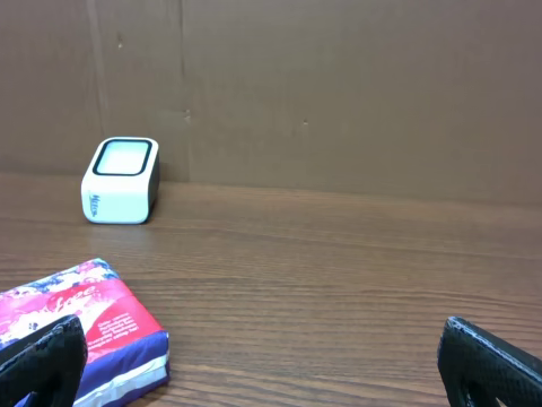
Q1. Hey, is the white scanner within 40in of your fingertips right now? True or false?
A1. true

